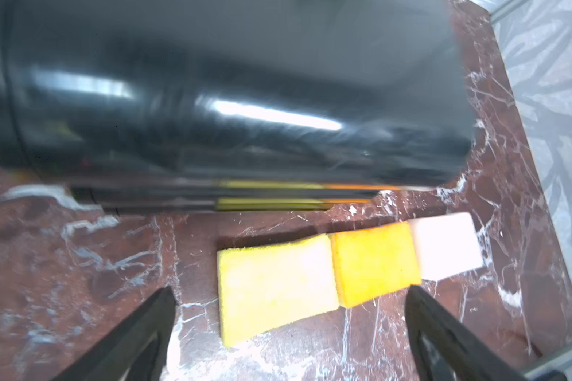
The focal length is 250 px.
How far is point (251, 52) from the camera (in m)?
0.080
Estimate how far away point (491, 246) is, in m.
0.406
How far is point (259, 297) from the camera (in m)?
0.219
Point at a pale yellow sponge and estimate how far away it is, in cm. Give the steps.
Location: (276, 279)
Endpoints: (219, 299), (335, 281)
Size in pixels = sqrt((335 - 219)**2 + (299 - 281)**2) = 117 px
Real size ~ 11.6 cm
Distance from the camera = focal length * real size / size in pixels = 250 * 11.6 / 117 = 24.8 cm
